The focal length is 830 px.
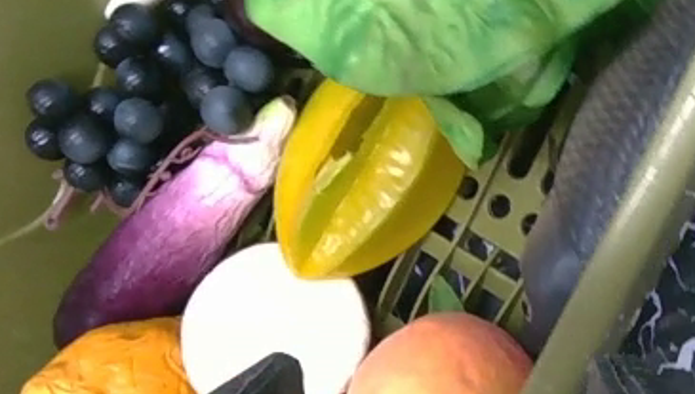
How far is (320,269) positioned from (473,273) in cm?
6.0

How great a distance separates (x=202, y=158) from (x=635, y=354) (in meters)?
0.189

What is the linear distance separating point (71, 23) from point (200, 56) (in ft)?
0.206

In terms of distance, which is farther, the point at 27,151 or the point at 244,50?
the point at 27,151

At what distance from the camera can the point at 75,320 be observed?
1.247 feet

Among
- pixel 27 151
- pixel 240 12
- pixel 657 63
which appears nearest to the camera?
pixel 657 63

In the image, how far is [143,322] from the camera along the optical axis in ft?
1.194

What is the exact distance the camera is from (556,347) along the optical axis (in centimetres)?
15.6

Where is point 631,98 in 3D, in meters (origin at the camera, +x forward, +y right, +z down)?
(0.241, 0.085, -0.030)

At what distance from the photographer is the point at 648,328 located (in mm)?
305

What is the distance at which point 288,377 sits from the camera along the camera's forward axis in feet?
0.459

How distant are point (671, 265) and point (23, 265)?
0.280 meters

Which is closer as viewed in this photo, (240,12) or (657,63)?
(657,63)

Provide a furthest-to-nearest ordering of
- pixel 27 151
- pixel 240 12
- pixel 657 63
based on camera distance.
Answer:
pixel 27 151
pixel 240 12
pixel 657 63

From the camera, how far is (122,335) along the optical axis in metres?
0.351

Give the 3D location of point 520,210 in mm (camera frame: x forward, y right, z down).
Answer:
(315, 68, 5)

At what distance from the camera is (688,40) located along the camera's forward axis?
229mm

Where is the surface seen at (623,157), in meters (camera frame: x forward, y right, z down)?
(0.238, 0.082, -0.012)

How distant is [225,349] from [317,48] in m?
0.154

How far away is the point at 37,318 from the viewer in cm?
39.5

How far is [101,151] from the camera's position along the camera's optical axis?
14.00 inches

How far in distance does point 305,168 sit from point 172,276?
8.8 cm
